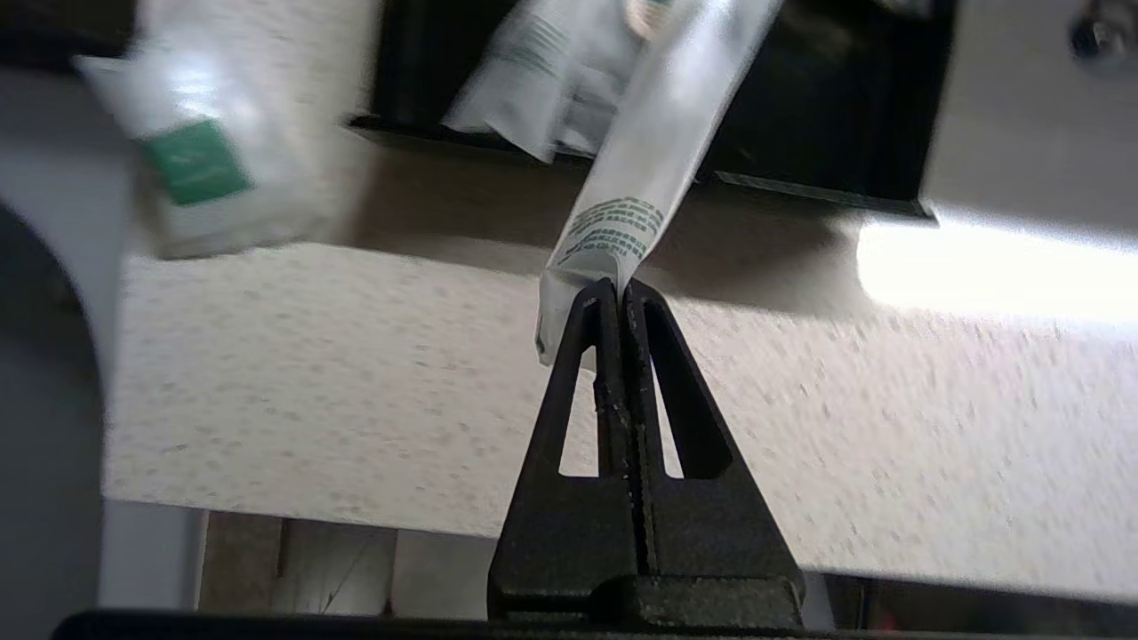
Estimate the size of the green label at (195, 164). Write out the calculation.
Real size ≈ 2.6 cm
Endpoints: (164, 181), (229, 146)
Size in the image = √((229 − 164)² + (181 − 146)²) = 74 px
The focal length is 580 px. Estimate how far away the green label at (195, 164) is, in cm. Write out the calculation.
Distance = focal length × real size ÷ size in the image = 580 × 2.6 ÷ 74 = 20.4 cm
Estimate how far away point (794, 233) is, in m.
0.260
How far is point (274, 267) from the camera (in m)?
0.246
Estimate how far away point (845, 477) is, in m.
0.269
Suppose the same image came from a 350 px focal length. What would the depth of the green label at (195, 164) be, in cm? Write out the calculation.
Distance = focal length × real size ÷ size in the image = 350 × 2.6 ÷ 74 = 12.3 cm
